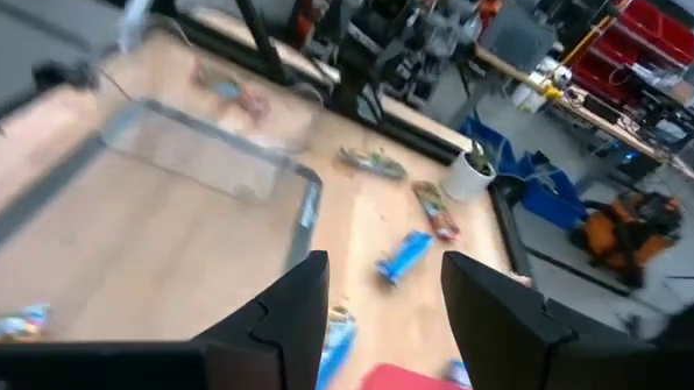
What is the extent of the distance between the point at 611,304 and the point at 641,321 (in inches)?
8.03

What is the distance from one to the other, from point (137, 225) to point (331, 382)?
0.26 metres

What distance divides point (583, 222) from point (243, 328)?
3259 mm

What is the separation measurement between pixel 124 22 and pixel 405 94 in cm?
193.0

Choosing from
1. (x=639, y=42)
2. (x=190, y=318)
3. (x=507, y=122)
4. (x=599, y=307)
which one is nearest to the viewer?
(x=190, y=318)

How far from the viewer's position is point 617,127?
238.3 cm

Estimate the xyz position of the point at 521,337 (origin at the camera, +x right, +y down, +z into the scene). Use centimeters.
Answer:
(3.1, 2.5, 6.6)

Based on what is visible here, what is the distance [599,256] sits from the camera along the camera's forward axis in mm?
2623

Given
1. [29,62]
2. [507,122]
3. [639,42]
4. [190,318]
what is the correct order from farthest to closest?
[639,42] → [507,122] → [29,62] → [190,318]

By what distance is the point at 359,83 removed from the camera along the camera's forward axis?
719 millimetres

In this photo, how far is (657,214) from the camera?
2427 mm

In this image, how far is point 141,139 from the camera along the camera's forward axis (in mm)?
483

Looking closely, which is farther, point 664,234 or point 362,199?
point 664,234

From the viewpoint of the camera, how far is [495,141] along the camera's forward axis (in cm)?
298.4

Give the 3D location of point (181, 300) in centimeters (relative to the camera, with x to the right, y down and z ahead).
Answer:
(-16.1, 10.3, 36.3)

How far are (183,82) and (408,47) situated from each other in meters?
0.36

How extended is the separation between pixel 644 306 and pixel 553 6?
2989 mm

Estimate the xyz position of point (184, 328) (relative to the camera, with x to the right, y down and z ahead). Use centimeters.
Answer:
(-15.1, 12.4, 34.7)

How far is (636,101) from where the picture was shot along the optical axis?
12.499 ft

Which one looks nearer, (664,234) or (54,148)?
(54,148)

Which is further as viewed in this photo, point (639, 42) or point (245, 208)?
point (639, 42)

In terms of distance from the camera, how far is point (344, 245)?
0.51 meters

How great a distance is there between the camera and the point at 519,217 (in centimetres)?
266.9
